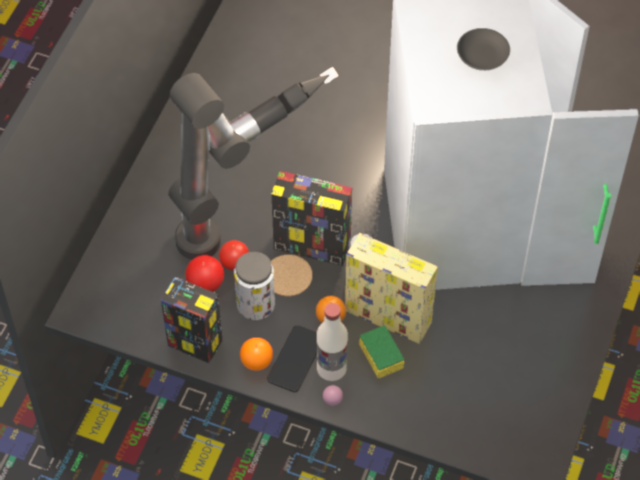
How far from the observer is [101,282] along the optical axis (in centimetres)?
352.3

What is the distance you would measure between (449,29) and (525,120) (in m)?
0.242

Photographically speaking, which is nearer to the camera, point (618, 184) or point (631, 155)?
point (618, 184)

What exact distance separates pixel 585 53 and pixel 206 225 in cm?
100.3

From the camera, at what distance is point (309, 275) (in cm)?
352.7

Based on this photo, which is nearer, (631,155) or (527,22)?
(527,22)

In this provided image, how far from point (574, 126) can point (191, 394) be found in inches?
57.01

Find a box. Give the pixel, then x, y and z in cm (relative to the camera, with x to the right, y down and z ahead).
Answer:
(311, 217), at (-1.7, -4.6, 342.3)

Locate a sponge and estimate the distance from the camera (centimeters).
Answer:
(381, 351), 338.9 centimeters

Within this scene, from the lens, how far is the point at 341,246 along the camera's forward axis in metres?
3.482

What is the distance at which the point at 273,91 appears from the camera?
3799 mm

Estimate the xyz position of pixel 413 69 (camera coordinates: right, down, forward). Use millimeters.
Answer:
(172, -314, 3092)

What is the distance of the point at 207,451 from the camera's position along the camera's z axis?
4042 millimetres

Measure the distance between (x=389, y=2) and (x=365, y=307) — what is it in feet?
2.839

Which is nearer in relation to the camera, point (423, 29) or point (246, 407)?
point (423, 29)

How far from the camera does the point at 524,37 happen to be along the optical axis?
3134 millimetres

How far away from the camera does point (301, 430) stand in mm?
4073

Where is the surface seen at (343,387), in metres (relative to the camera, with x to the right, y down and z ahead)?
(0.047, 0.297, 3.387)

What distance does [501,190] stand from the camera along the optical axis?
10.580 feet
